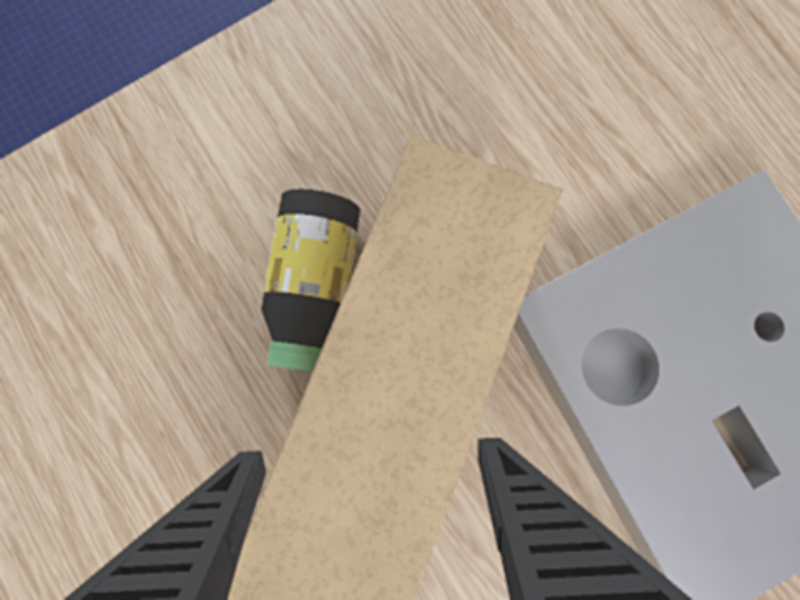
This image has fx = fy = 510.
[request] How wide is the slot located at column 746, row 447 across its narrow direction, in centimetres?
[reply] roughly 1.8 cm
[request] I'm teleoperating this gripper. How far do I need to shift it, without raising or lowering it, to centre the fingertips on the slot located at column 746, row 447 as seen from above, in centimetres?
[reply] roughly 19.2 cm
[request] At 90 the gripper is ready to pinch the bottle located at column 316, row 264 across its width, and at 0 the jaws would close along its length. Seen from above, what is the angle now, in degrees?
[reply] roughly 79 deg
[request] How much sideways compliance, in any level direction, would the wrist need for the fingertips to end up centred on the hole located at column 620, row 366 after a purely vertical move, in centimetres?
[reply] roughly 12.8 cm
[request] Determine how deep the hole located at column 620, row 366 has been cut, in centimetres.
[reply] roughly 2.0 cm
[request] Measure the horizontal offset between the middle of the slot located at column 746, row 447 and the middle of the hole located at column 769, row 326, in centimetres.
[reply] roughly 6.8 cm
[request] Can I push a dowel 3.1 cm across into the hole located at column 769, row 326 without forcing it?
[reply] nope
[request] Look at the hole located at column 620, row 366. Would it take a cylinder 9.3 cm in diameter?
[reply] nope
